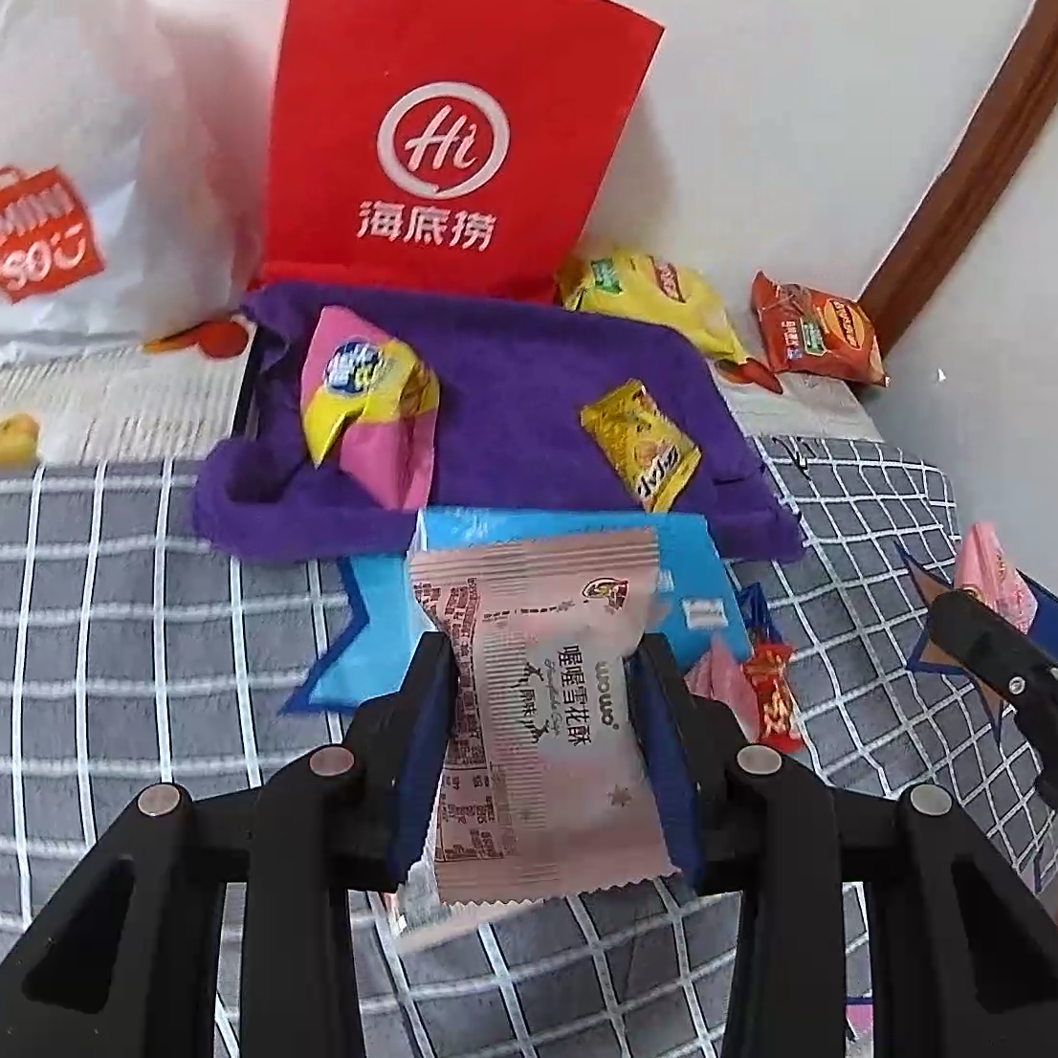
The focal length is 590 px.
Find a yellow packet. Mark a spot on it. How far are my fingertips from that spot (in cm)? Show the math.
Where the fingertips would meet: pixel (540, 652), depth ≈ 13.1 cm
Yellow packet: pixel (640, 449), depth ≈ 36.3 cm
Ahead = object depth - fingertip depth = 36.3 - 13.1 = 23.2 cm
Right of the fingertips ≈ 6.2 cm
Down from the fingertips ≈ -6.6 cm
Straight-line distance = √(ahead² + right² + down²) = √(23.2² + 6.2² + (-6.6)²) = 24.9 cm
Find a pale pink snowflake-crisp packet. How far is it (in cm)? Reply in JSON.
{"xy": [544, 697], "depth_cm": 10.5}
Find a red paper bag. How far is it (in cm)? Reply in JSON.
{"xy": [458, 133], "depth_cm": 32.0}
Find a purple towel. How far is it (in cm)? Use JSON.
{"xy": [516, 401], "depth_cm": 40.9}
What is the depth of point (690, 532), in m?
0.302
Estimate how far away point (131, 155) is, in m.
0.231
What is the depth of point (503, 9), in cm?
25.3
